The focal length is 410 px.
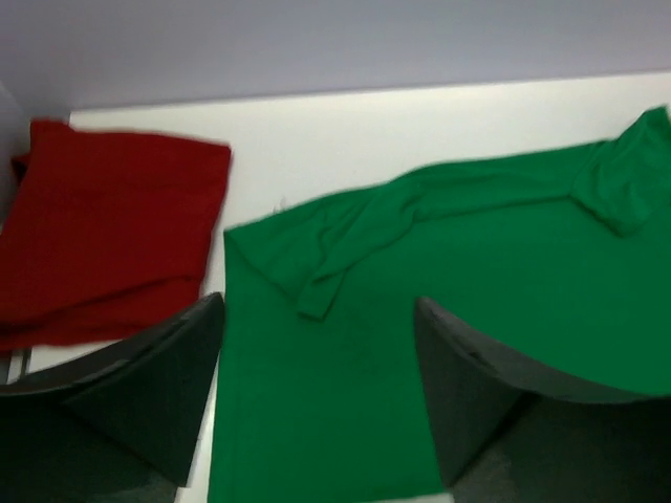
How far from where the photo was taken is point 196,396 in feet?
0.34

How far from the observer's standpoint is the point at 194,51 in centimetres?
46.4

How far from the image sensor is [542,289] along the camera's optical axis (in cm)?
43.0

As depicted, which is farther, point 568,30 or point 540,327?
point 568,30

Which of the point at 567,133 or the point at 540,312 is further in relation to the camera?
the point at 567,133

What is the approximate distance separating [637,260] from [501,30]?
1.037 feet

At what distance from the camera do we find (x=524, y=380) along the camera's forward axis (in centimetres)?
7.3

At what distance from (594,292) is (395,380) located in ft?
0.78

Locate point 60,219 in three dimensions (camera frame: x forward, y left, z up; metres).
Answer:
(0.401, 0.270, 0.034)

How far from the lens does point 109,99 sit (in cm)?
50.2

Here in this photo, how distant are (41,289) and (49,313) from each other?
24mm

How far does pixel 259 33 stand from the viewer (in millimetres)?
456

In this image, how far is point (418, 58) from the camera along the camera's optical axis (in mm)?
519

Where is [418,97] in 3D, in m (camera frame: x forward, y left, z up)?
(0.551, -0.114, 0.211)

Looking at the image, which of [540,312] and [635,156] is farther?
[635,156]

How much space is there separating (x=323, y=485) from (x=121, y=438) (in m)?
0.32

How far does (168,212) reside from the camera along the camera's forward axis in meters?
0.42

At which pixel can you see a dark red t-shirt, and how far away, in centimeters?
(115,231), 40.1 centimeters
